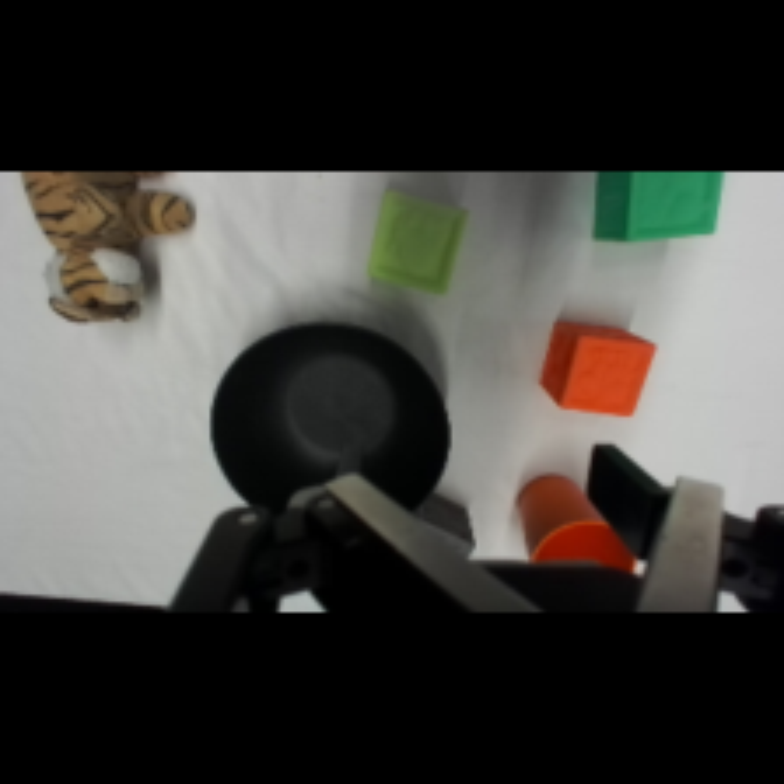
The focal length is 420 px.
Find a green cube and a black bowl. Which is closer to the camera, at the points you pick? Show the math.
Green cube: at (631, 204), depth ~ 26.3 cm
Black bowl: at (302, 407), depth ~ 36.8 cm
Comparison: 26.3 < 36.8
Closer: green cube
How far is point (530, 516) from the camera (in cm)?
35.0
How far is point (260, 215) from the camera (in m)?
0.32
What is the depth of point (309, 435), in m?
0.38
